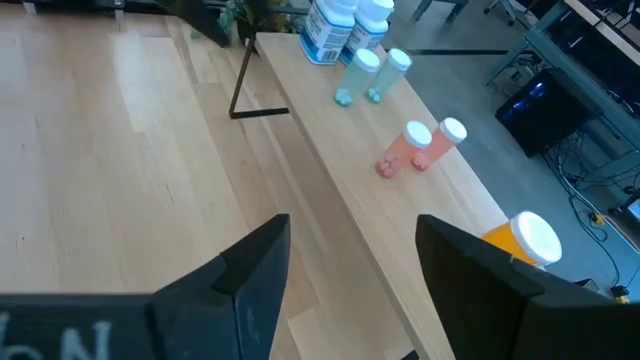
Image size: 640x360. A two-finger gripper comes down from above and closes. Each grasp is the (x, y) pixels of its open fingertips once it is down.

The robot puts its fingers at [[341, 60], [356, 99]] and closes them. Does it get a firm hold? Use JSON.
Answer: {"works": true}

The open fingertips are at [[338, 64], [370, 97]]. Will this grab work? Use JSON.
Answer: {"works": true}

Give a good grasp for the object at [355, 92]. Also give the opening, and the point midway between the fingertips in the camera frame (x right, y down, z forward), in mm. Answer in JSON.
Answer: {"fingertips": [[335, 67], [376, 92]], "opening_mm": 51, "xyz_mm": [40, -102, 345]}

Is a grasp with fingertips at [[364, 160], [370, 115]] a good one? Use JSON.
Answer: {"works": false, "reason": "misses"}

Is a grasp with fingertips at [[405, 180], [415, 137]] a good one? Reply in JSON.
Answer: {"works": true}

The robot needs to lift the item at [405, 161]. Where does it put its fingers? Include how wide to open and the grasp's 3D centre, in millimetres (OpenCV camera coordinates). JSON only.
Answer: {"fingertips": [[381, 134], [420, 169]], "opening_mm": 49, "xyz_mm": [80, -23, 311]}

